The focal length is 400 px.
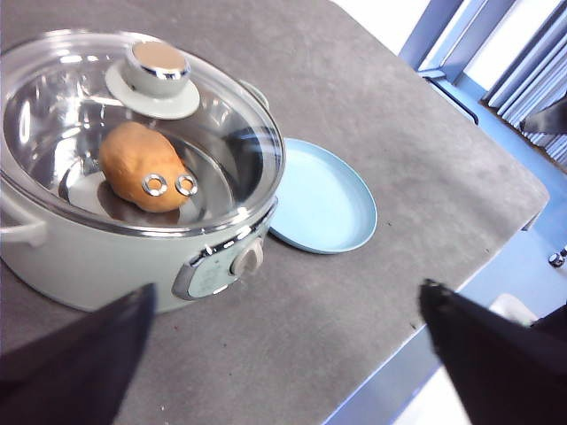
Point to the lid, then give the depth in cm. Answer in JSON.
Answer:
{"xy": [53, 106], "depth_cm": 35.9}

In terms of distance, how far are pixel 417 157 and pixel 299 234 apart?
0.368 m

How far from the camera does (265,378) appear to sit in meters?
0.376

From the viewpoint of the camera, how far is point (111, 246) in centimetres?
26.8

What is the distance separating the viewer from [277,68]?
30.55 inches

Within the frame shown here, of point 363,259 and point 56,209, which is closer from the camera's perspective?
point 56,209

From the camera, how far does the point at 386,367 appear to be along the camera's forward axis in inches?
17.25

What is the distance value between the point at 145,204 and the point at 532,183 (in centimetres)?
82.3

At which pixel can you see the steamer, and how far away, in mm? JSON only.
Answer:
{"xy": [125, 257], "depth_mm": 276}

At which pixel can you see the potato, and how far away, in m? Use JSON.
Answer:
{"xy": [134, 159], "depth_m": 0.359}

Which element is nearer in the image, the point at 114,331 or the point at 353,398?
the point at 114,331

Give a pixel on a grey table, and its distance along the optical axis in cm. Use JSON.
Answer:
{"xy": [372, 133], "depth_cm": 75.0}

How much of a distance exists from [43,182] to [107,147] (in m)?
0.065

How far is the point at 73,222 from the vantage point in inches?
10.10

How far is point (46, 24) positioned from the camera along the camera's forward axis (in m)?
0.596

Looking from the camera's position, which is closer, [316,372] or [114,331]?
[114,331]

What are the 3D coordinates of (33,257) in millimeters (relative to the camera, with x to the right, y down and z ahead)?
(-185, 32, 291)

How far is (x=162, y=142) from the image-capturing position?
0.377m

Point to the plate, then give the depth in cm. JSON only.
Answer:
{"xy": [323, 199], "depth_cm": 56.8}

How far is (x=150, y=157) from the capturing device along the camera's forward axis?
0.364 metres

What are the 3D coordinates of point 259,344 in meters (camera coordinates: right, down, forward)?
(-0.030, 0.130, 0.396)

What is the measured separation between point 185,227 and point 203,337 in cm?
14.6
